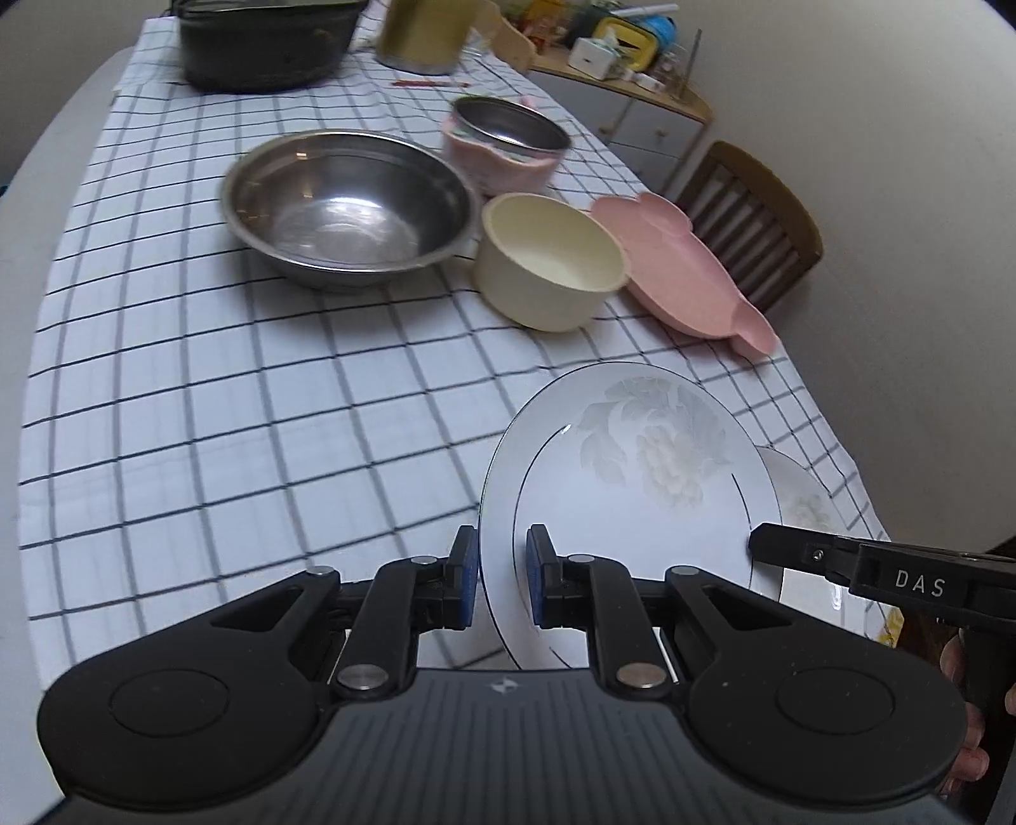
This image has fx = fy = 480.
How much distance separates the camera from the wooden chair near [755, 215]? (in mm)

The camera is 958 mm from the wooden chair near [755, 215].

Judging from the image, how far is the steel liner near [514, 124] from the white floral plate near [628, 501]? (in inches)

That's roughly 16.6 in.

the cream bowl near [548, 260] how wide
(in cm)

9.4 cm

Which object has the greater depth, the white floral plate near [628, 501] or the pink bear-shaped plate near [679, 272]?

The pink bear-shaped plate, it's more distant.

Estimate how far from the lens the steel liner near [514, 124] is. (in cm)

It's roughly 42.3 cm from the lens.

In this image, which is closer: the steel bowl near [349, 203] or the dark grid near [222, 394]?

Looks like the dark grid.

